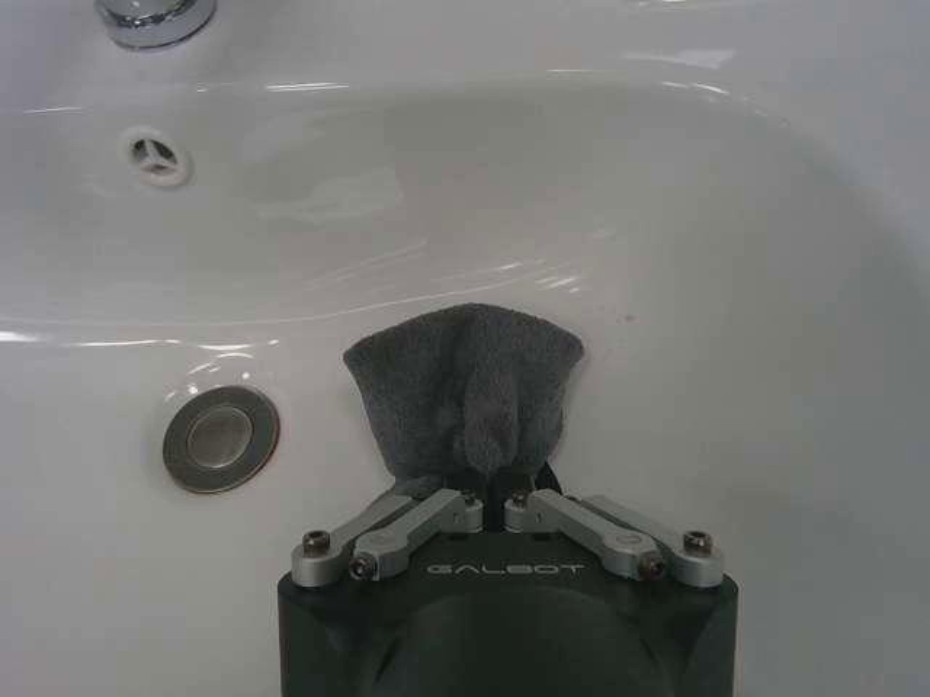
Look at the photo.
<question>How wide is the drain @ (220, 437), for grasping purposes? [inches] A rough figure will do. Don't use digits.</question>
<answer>two inches</answer>
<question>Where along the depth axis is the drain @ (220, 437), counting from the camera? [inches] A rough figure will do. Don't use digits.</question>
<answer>eleven inches</answer>
